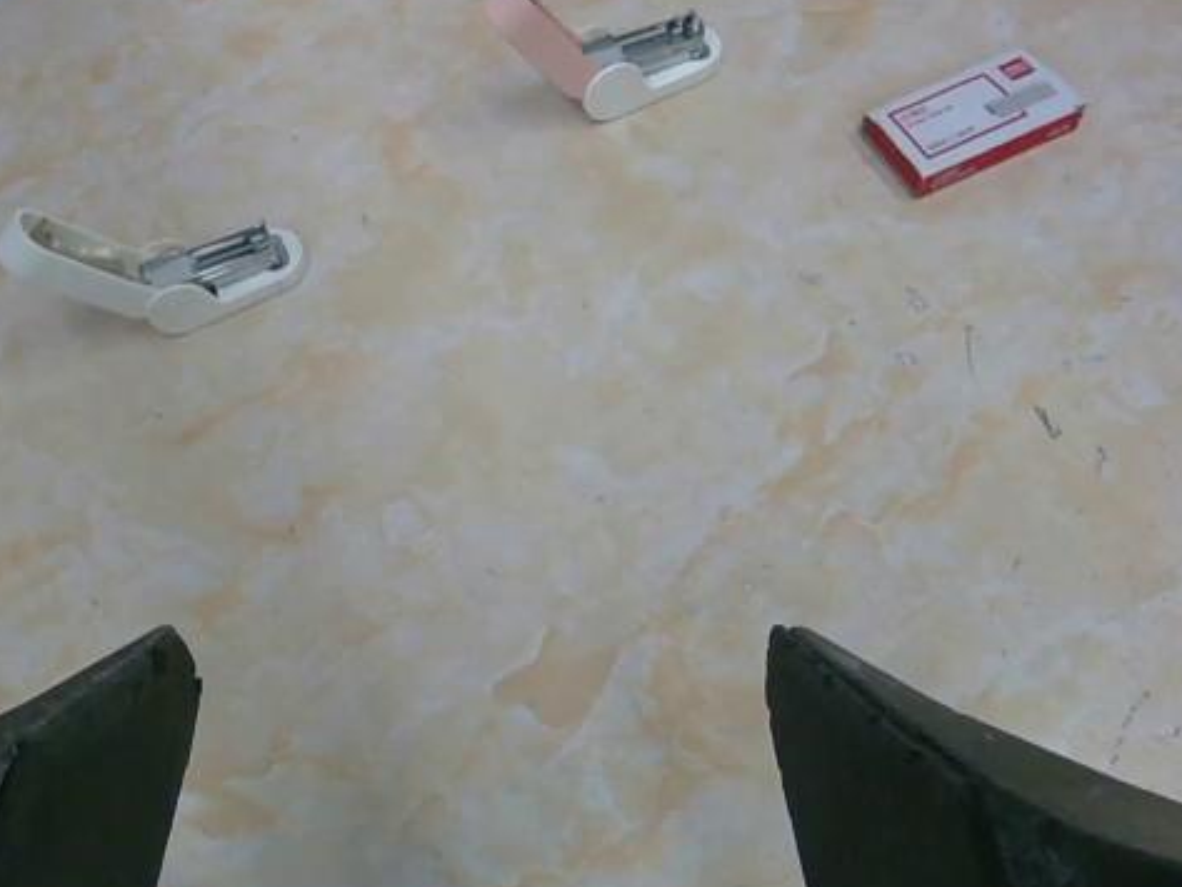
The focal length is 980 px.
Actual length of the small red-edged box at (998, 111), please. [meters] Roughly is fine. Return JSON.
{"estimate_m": 0.07}
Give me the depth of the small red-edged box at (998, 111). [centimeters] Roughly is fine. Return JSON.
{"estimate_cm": 36}
